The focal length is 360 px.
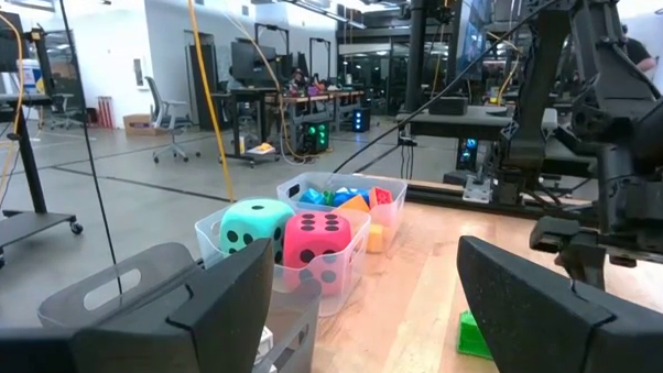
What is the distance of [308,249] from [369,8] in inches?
211.14

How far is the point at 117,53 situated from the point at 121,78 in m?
0.382

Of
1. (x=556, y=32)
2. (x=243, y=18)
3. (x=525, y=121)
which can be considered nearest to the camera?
(x=556, y=32)

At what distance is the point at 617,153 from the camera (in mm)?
362

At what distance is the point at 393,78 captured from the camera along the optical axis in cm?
512.9

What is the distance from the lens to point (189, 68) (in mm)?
5696

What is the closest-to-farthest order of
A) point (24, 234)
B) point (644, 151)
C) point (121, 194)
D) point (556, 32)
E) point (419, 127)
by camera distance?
point (644, 151), point (556, 32), point (419, 127), point (24, 234), point (121, 194)

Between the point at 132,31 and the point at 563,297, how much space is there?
655.1 centimetres

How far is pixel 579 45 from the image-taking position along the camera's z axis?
441mm

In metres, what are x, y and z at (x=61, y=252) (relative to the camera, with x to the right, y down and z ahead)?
(-1.663, 0.407, 2.162)

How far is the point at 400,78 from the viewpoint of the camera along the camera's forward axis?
5.119 metres

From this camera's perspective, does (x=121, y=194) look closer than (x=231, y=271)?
No

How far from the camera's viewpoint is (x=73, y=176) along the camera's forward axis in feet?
12.131

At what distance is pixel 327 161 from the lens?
419.6cm

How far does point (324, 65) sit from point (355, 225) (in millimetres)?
5267

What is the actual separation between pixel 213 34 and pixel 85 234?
12.826 ft

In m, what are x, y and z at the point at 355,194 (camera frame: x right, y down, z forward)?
(0.041, 0.013, 0.619)

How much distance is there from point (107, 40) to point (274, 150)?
352.4cm

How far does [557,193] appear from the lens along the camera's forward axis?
2.535 ft

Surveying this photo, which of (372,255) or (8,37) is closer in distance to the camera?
(372,255)

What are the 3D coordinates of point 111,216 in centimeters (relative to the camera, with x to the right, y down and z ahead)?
(-167.0, 22.6, 268.2)

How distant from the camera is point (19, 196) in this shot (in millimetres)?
2938

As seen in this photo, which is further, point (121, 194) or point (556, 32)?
point (121, 194)
